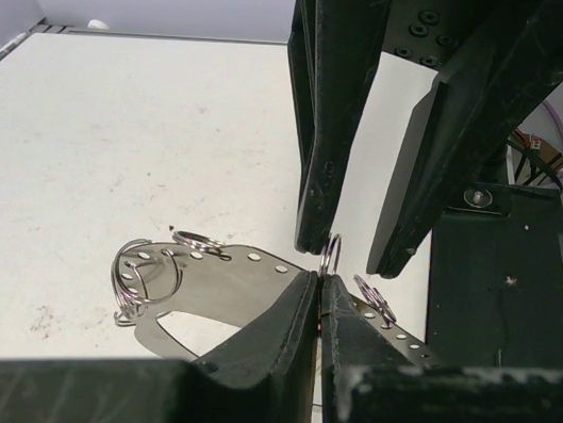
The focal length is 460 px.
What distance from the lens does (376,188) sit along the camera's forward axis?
518 millimetres

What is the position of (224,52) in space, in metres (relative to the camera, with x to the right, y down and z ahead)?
(-0.089, -0.253, 0.763)

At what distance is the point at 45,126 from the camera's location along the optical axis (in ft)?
2.214

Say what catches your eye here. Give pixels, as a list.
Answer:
- keyring [198, 242]

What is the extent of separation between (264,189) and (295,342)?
0.453 m

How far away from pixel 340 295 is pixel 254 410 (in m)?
0.069

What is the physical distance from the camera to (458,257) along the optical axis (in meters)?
0.438

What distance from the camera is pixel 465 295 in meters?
0.407

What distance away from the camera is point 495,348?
0.370 m

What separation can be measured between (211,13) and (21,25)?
1.160ft

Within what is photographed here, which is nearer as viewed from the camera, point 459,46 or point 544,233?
point 459,46

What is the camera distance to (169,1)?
84.0 centimetres

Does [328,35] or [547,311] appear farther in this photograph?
[547,311]

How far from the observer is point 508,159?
520 mm

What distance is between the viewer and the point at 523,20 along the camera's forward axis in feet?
0.331

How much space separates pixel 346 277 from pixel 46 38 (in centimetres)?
72.1

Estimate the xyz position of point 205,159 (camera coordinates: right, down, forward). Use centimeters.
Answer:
(-9.1, -6.4, 58.6)

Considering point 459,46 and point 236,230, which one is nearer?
point 459,46
